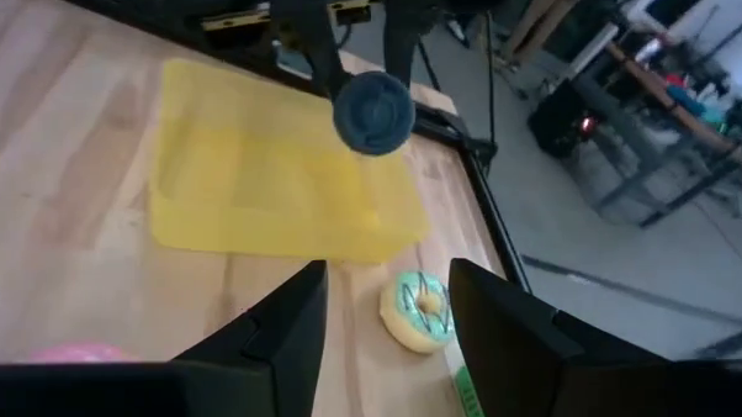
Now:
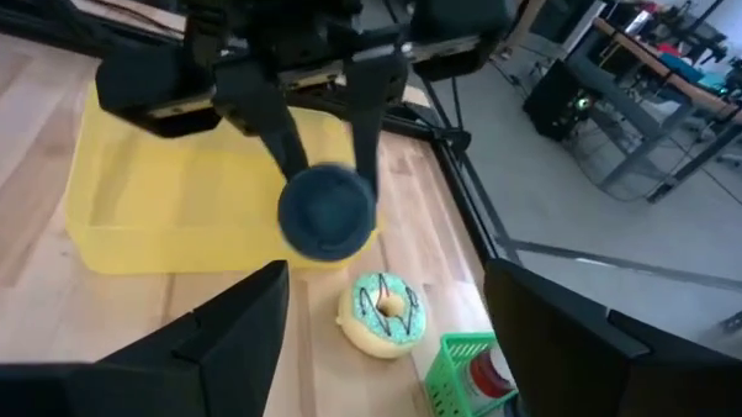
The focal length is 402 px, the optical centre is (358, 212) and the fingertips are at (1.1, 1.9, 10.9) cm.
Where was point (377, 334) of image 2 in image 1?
[418, 329]
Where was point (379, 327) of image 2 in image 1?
[420, 322]
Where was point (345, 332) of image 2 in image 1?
[386, 324]
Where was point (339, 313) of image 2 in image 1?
[382, 306]
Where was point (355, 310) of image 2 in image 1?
[399, 304]
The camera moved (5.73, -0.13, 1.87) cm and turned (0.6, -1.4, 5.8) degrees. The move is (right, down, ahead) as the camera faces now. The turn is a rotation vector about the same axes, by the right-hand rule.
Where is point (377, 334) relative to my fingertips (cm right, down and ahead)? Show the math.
Same point in image 1: (418, 329)
Lens distortion: small
Corrected for the turn = (418, 329) rotated by (-0.6, 1.4, -5.8) degrees = (440, 327)
Disparity in x = 440 - 377 = 63 px
Pixels from centre = 440 - 358 = 82 px
Depth = (focal length × move right - pixels from centre × move ahead) / disparity = (402 × 5.73 - 82 × 1.87) / 63 = (2303.46 - 153.34) / 63 = 2150.12 / 63 = 34.1 cm
Right of the camera = (x - centre x) × depth / focal length = (377 - 358) × 34.1 / 402 = 1.6 cm
Down from the camera = (y - centre y) × depth / focal length = (334 - 212) × 34.1 / 402 = 10.3 cm
Offset = (right, down, depth) - fingertips = (1.6, 10.3, 34.1) - (1.1, 1.9, 10.9) = (0.5, 8.4, 23.2) cm
If I closed now, would that point be between the fingertips? no
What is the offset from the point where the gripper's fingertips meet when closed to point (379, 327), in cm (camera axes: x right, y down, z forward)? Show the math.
Same point in image 1: (420, 322)
Lens distortion: small
Corrected for the turn = (420, 322) rotated by (-0.6, 1.4, -5.8) degrees = (441, 320)
Disparity in x = 441 - 379 = 62 px
Pixels from centre = 441 - 358 = 83 px
Depth = (focal length × move right - pixels from centre × move ahead) / disparity = (402 × 5.73 - 83 × 1.87) / 62 = (2303.46 - 155.21) / 62 = 2148.25 / 62 = 34.6 cm
Right of the camera = (x - centre x) × depth / focal length = (379 - 358) × 34.6 / 402 = 1.8 cm
Down from the camera = (y - centre y) × depth / focal length = (327 - 212) × 34.6 / 402 = 9.9 cm
Offset = (right, down, depth) - fingertips = (1.8, 9.9, 34.6) - (1.1, 1.9, 10.9) = (0.7, 8.0, 23.7) cm
If I closed now, would that point be between the fingertips? no
